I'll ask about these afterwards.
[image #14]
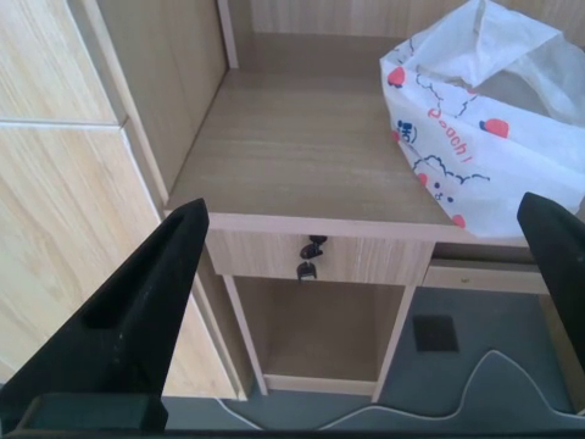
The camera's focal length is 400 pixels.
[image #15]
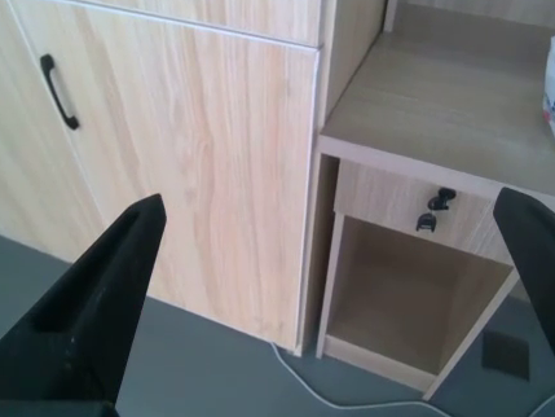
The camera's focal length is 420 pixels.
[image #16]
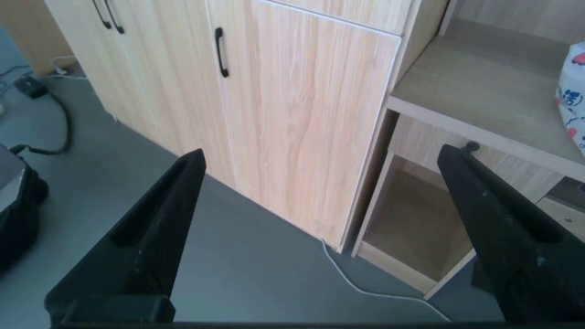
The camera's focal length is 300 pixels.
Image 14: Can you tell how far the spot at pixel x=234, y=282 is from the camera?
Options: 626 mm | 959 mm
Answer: 626 mm
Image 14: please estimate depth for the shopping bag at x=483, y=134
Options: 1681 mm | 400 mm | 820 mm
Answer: 400 mm
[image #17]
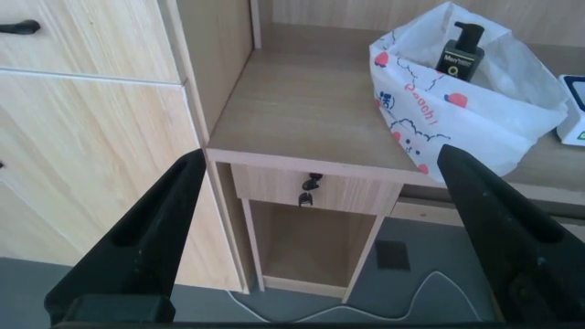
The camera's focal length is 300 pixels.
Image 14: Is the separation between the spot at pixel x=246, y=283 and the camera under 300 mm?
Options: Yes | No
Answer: No
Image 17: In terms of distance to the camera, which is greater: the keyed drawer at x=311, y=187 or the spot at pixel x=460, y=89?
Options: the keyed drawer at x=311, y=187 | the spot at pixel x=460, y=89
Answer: the keyed drawer at x=311, y=187
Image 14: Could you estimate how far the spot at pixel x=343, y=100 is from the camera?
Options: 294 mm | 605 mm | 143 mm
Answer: 605 mm
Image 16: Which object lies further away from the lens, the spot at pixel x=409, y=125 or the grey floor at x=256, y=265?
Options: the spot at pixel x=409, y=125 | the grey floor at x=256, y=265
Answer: the grey floor at x=256, y=265
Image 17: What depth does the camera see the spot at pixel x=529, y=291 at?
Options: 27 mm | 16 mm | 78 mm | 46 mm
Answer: 78 mm
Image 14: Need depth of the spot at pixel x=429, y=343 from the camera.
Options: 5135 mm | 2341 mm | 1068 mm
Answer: 1068 mm
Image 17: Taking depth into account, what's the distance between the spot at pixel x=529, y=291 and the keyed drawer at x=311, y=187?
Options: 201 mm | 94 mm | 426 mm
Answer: 426 mm
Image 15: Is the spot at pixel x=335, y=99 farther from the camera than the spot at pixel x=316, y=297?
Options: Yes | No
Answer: No
